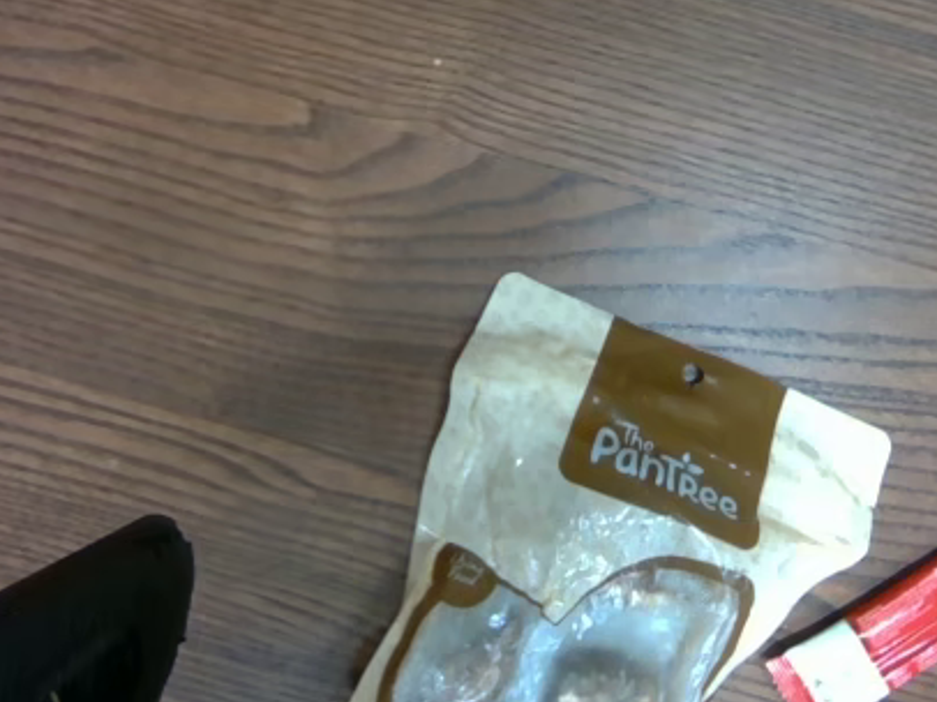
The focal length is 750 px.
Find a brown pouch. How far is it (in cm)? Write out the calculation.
Location: (631, 513)
Opposite edges: (424, 488), (790, 607)
Size in the image = √((790 − 424)² + (607 − 488)²) = 385 px
Real size ≈ 13.5 cm
Distance from the camera = focal length × real size ÷ size in the image = 750 × 13.5 ÷ 385 = 26.3 cm
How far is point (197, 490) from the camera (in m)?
0.272
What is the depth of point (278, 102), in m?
0.284
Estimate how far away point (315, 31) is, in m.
0.286
